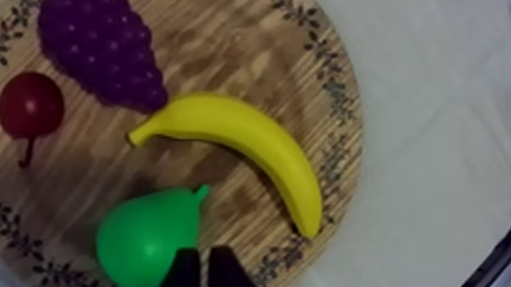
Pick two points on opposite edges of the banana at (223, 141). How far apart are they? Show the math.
True span ≈ 13.8 cm
Edge pixels: (162, 109), (319, 193)
Span in pixels = √((319 − 162)² + (193 − 109)²) = 178 px
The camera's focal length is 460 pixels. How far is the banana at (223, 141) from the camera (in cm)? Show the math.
Depth = focal length × true span / span in pixels = 460 × 13.8 / 178 = 35.7 cm
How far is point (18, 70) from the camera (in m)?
0.348
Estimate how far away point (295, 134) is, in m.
0.375
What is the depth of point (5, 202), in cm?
34.8
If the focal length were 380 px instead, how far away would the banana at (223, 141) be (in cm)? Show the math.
Depth = focal length × true span / span in pixels = 380 × 13.8 / 178 = 29.5 cm
